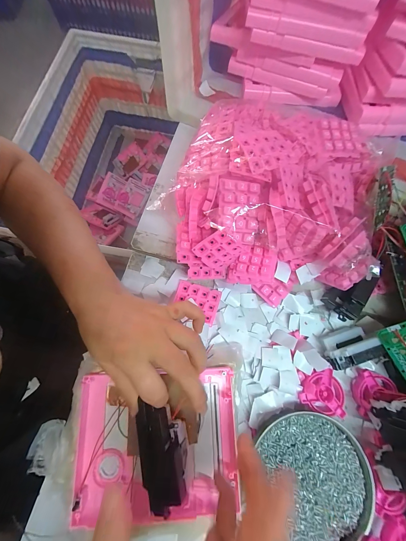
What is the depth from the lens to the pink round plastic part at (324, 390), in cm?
27.0
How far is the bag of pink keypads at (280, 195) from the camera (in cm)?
29.2
